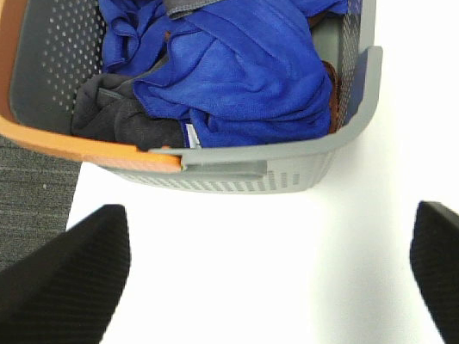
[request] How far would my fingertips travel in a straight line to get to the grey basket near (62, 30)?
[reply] around 32.7 centimetres
